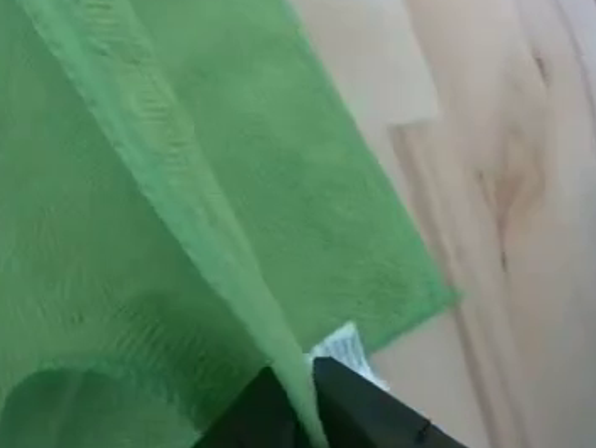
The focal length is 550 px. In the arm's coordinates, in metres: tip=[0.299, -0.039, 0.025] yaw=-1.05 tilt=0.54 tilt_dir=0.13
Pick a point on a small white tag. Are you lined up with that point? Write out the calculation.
Small white tag: pixel (343, 340)
Spot straight below the gripper: (256, 368)
Gap right in the image: about 0.026 m
Gap up in the image: about 0.008 m
Image right, in the arm's axes = (cos(yaw), sin(yaw)) = (cos(-1.05), sin(-1.05)) = (0.498, -0.867)
Image up, in the arm's axes = (-sin(yaw), cos(yaw)) = (0.867, 0.498)
Move = gap right * image right + gap up * image up = 0.026 * (0.498, -0.867) + 0.008 * (0.867, 0.498) = (0.020, -0.019) m
New position = tip + move = (0.299, -0.039) + (0.020, -0.019) = (0.319, -0.058) m
Length of the move = sqrt(0.020^2 + (-0.019)^2) = 0.028 m
Lined up (within 0.02 m)? 0.028 >= 0.02, so no
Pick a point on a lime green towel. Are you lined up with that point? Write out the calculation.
Lime green towel: pixel (63, 185)
Spot straight below the gripper: (256, 368)
Gap right in the image: about -0.052 m
Gap up in the image: about 0.047 m
Image right, in the arm's axes = (cos(yaw), sin(yaw)) = (cos(-1.05), sin(-1.05)) = (0.498, -0.867)
Image up, in the arm's axes = (-sin(yaw), cos(yaw)) = (0.867, 0.498)
Move = gap right * image right + gap up * image up = -0.052 * (0.498, -0.867) + 0.047 * (0.867, 0.498) = (0.015, 0.068) m
New position = tip + move = (0.299, -0.039) + (0.015, 0.068) = (0.314, 0.029) m
Length of the move = sqrt(0.015^2 + 0.068^2) = 0.070 m
Lined up (within 0.02 m)? 0.070 >= 0.02, so no
